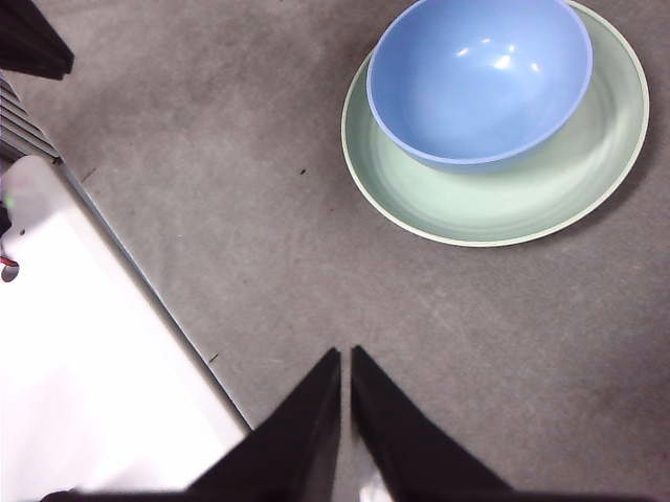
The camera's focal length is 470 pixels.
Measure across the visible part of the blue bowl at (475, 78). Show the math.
Actual size ≈ 13.3 cm
Edge pixels: (367, 85), (587, 85)
Size in pixels = 587 − 367 = 220 px
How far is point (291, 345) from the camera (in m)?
0.334
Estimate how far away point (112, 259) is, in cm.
39.4
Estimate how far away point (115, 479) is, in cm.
33.5
